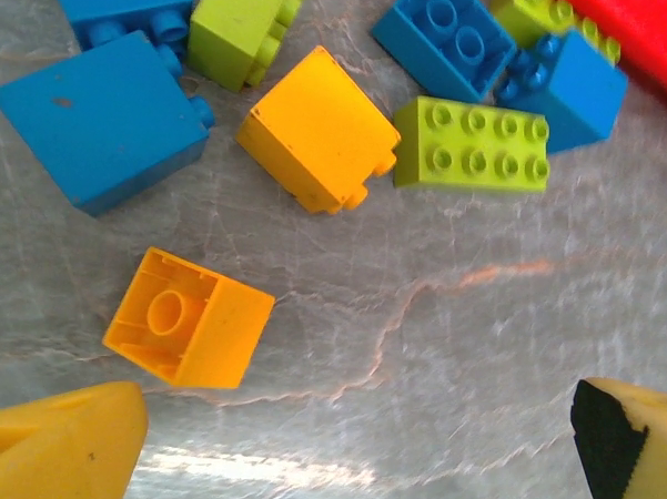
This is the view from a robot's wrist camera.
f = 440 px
lens-to-orange brick distance (cm): 12.1
claw alignment to the orange brick (cm): left 4.6; up 0.0
